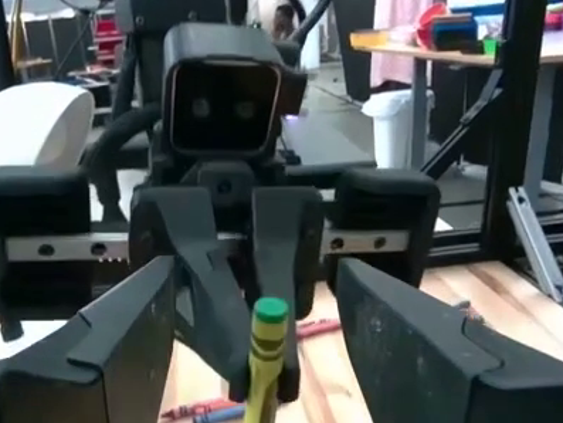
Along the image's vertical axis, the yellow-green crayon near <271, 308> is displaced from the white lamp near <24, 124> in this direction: down.
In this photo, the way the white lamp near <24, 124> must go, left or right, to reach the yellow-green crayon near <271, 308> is right.
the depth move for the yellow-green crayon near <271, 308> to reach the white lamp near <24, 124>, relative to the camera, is farther
